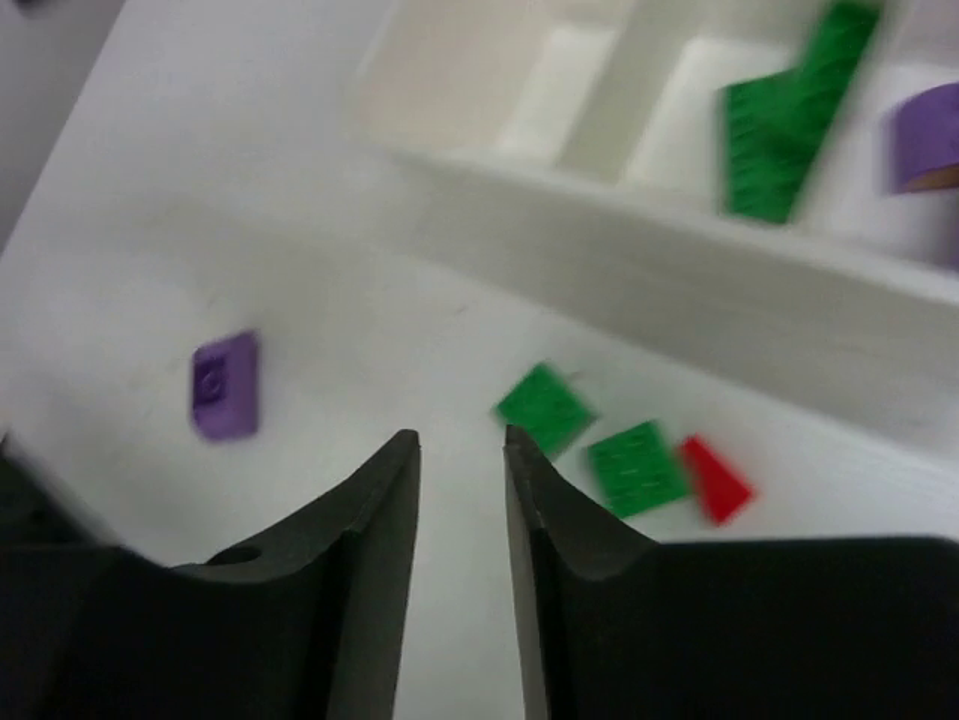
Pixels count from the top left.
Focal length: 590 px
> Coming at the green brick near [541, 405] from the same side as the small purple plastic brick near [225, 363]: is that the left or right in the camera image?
left
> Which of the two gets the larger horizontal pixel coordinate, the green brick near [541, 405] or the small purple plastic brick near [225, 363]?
the green brick
